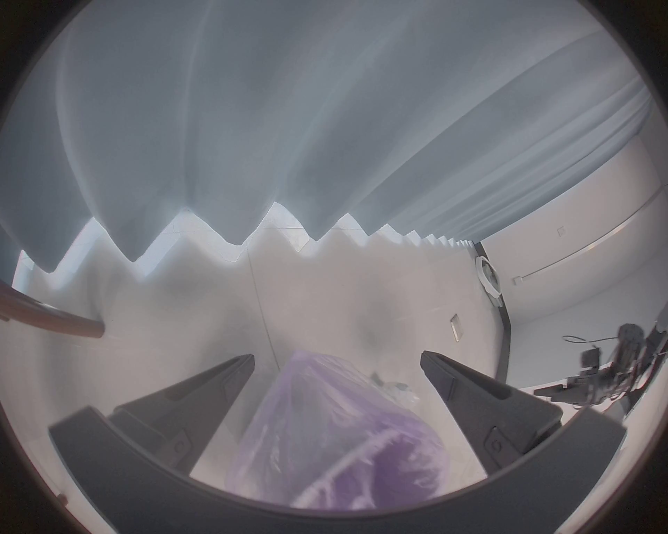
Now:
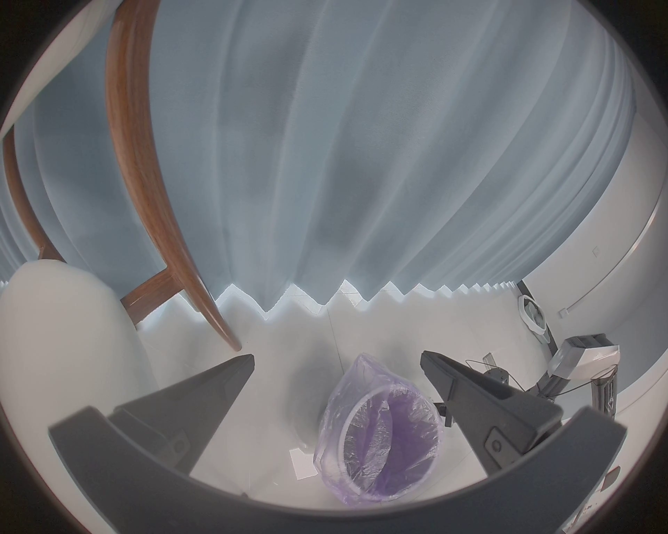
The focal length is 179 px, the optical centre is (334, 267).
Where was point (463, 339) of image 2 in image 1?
[432, 297]
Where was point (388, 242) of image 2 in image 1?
[362, 128]
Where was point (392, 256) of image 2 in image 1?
[366, 155]
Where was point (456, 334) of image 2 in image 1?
[425, 292]
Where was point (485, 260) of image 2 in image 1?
[468, 207]
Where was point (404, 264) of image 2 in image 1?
[387, 173]
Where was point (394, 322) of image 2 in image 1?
[353, 274]
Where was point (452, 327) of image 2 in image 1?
[421, 283]
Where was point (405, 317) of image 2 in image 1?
[368, 267]
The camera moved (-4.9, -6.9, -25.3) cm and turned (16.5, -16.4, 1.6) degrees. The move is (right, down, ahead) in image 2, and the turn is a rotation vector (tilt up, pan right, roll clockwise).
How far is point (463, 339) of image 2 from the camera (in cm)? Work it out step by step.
Same point in image 1: (432, 297)
Lens distortion: too large to triangulate
Depth by eye: about 76.2 cm
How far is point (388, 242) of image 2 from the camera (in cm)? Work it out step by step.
Same point in image 1: (362, 128)
Lens distortion: too large to triangulate
Depth by eye: about 51.3 cm
